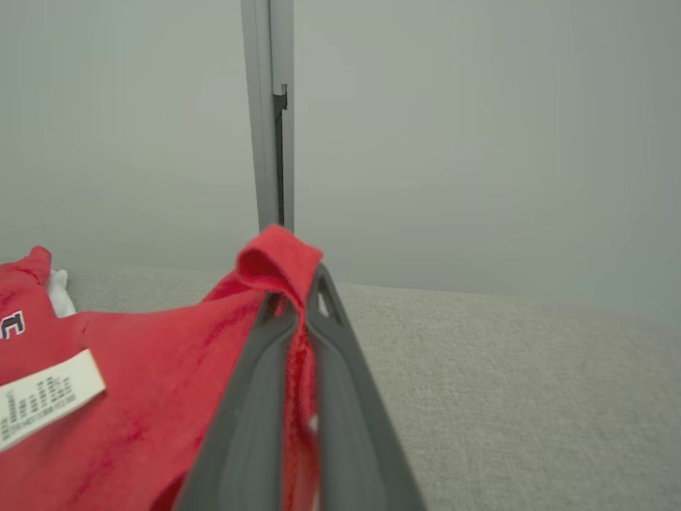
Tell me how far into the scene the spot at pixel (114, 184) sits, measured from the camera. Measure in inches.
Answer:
22.2
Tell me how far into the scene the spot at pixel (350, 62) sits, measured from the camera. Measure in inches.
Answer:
17.8
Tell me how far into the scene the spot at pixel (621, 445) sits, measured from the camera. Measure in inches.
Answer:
8.6
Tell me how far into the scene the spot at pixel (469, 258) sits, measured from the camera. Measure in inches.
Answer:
23.6
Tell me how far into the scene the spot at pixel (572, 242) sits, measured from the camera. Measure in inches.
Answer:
22.4
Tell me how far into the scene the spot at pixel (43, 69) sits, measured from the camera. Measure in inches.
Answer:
18.4
